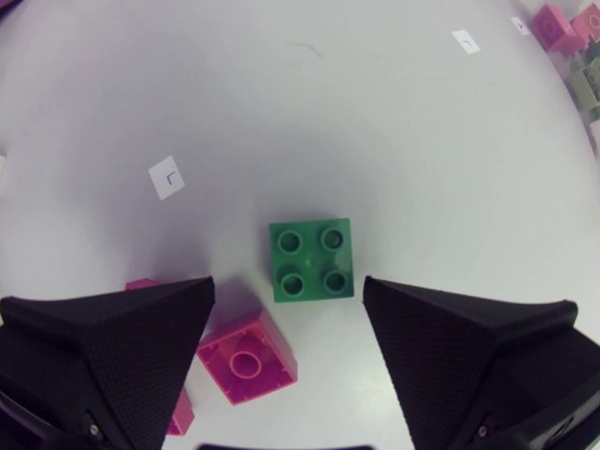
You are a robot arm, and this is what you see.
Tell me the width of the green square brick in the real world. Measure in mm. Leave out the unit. 31
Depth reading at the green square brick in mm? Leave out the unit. 108
